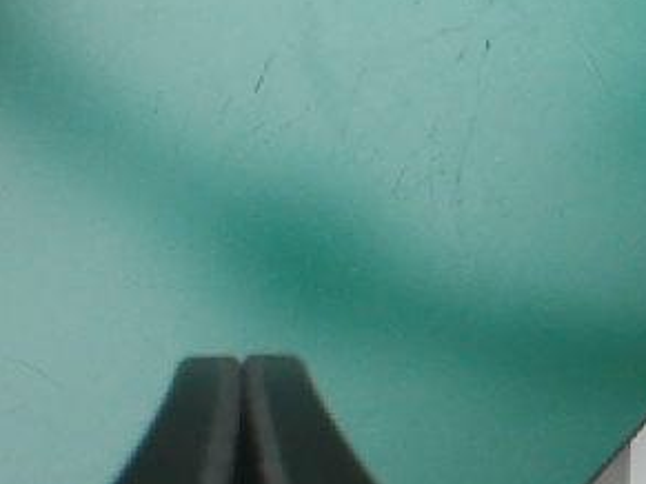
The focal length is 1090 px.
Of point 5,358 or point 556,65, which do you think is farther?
point 556,65

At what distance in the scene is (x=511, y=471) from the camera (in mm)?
494

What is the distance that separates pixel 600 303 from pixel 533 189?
62 millimetres

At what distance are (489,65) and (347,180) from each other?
4.35 inches

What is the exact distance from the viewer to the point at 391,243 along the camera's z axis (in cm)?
50.4

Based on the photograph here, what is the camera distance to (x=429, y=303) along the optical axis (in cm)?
50.3

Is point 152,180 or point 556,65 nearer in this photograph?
point 152,180

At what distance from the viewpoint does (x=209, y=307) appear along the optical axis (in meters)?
0.46

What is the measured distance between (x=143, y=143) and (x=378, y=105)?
0.12 metres

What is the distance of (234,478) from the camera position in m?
0.09

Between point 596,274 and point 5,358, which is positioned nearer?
point 5,358

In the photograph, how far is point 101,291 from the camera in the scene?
440 millimetres

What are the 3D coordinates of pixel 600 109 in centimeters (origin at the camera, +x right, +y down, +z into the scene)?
(14.3, -6.9, 58.0)

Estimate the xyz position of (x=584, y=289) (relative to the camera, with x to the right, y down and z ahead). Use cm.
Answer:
(12.4, 2.2, 54.1)

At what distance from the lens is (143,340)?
441 millimetres

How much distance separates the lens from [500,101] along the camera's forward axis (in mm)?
555

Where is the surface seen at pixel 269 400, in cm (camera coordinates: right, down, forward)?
(-0.5, 1.5, 10.5)

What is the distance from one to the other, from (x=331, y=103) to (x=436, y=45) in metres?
0.07

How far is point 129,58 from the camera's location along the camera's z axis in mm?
476

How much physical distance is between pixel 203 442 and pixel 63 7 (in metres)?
0.41

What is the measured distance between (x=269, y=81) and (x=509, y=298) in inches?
5.91
